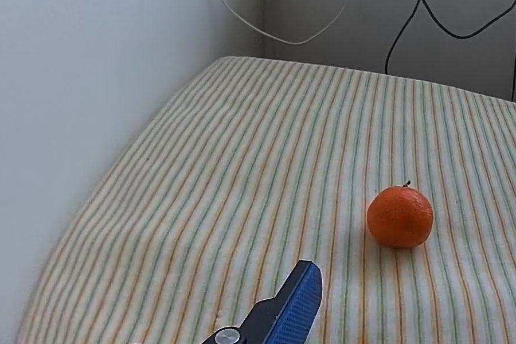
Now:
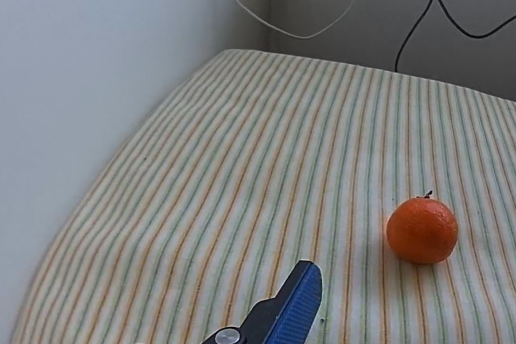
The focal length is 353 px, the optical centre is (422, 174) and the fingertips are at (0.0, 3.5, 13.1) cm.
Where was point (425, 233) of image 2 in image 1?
[401, 218]
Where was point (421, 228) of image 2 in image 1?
[397, 214]
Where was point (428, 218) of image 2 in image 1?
[403, 204]
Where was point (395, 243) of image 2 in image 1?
[374, 228]
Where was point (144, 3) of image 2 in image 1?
[143, 15]
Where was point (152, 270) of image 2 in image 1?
[153, 257]
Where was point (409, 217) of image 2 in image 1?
[386, 204]
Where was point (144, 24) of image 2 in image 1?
[143, 34]
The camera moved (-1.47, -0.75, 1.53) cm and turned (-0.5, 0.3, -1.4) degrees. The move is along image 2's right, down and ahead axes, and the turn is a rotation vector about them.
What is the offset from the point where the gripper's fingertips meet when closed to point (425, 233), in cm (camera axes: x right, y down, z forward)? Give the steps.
Same point in image 1: (401, 218)
Lens distortion: small
Without the rotation = (401, 218) rotated by (0.5, -0.3, 1.4) degrees = (398, 214)
Disparity in x = 398 - 425 = -27 px
Pixels from centre = 398 - 422 = -24 px
Depth = (focal length · move right - pixels from centre · move ahead) / disparity = (353 · (-1.47) - (-24) · 1.53) / (-27) = (-518.91 - (-36.72)) / (-27) = -482.19 / (-27) = 17.9 cm
Right of the camera = (x - centre x) · depth / focal length = (425 - 422) · 17.9 / 353 = 0.2 cm
Down from the camera = (y - centre y) · depth / focal length = (233 - 174) · 17.9 / 353 = 3.0 cm
From the fingertips = (right, down, depth) - fingertips = (0.2, 3.0, 17.9) - (0.0, 3.5, 13.1) = (0.2, -0.5, 4.8) cm
Between the fingers? no
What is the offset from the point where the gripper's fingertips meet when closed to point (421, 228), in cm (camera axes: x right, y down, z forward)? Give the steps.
Same point in image 1: (397, 214)
Lens distortion: small
Without the rotation = (397, 214) rotated by (0.5, -0.3, 1.4) degrees = (394, 210)
Disparity in x = 394 - 421 = -27 px
Pixels from centre = 394 - 422 = -28 px
Depth = (focal length · move right - pixels from centre · move ahead) / disparity = (353 · (-1.47) - (-28) · 1.53) / (-27) = (-518.91 - (-42.84)) / (-27) = -476.07 / (-27) = 17.6 cm
Right of the camera = (x - centre x) · depth / focal length = (421 - 422) · 17.6 / 353 = 0.0 cm
Down from the camera = (y - centre y) · depth / focal length = (228 - 174) · 17.6 / 353 = 2.7 cm
From the fingertips = (right, down, depth) - fingertips = (0.0, 2.7, 17.6) - (0.0, 3.5, 13.1) = (0.0, -0.8, 4.5) cm
Between the fingers? no
